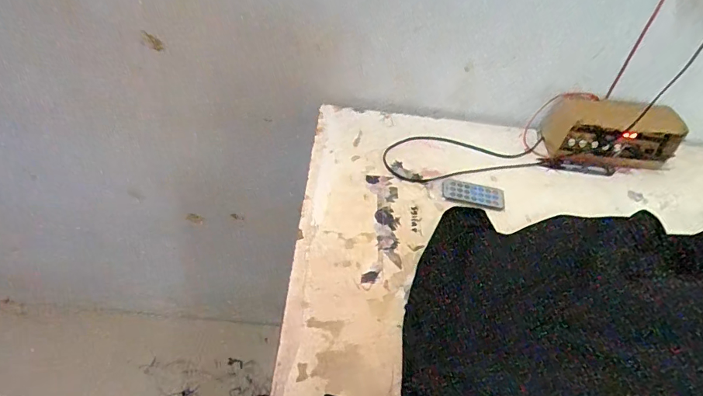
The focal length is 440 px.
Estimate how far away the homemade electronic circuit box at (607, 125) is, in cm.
68.6
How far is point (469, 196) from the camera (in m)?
0.610
